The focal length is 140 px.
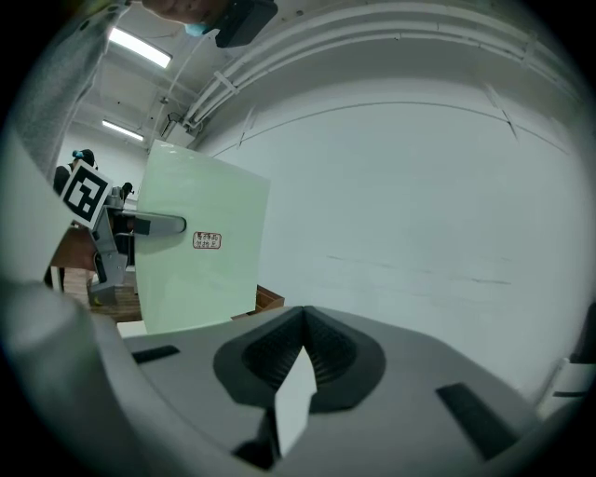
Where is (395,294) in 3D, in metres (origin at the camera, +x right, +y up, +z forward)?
(0.437, -0.268, 0.552)

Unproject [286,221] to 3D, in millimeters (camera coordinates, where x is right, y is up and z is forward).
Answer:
(-91, 100, 890)

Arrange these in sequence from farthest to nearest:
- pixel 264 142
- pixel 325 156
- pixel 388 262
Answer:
pixel 264 142, pixel 325 156, pixel 388 262

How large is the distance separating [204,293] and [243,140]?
1.675 meters

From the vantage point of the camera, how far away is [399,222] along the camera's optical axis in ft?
1.931

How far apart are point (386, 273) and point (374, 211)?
30.8cm

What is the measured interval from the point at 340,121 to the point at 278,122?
0.621 m

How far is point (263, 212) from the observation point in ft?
1.028

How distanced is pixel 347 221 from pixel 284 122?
1.080 meters

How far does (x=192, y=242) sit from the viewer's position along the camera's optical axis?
0.211 meters

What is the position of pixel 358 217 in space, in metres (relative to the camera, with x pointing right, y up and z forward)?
(0.293, 0.099, 0.686)

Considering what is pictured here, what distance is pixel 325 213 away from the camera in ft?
2.532

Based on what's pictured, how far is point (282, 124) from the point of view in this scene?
3.489ft

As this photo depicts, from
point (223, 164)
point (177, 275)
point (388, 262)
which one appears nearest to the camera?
point (177, 275)

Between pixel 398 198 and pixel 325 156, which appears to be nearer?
pixel 398 198

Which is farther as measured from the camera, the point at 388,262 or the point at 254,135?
the point at 254,135

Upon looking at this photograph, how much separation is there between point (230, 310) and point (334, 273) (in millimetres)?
543

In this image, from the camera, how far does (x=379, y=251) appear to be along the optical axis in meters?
0.617

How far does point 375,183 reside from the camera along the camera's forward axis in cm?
66.1

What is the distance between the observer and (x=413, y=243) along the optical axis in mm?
544

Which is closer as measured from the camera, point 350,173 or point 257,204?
point 257,204

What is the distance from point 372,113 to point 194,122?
2666 mm

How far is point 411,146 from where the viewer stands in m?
0.577
